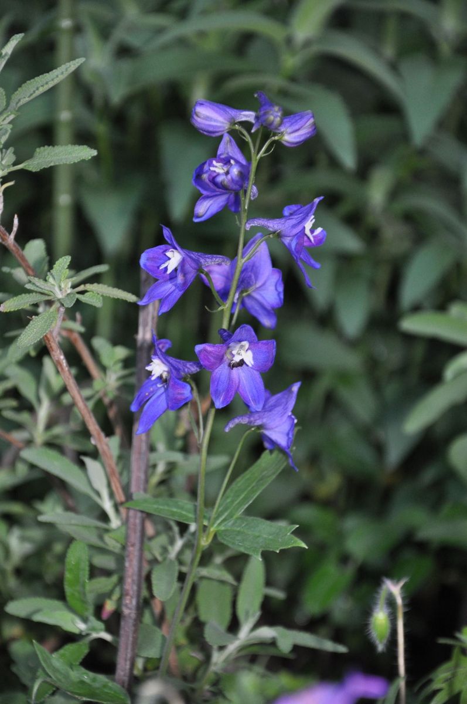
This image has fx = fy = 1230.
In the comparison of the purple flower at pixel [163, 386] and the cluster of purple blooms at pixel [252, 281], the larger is the cluster of purple blooms.
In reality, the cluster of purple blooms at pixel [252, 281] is 9.3 cm wide.
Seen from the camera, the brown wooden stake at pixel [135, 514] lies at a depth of 71.5 cm.
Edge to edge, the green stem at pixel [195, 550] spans 0.4 cm.
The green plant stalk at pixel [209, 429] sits 66.1 cm from the camera.
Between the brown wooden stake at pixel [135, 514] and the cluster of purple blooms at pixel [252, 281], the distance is 15.1 cm.
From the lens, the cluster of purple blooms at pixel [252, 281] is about 70.6 cm away.
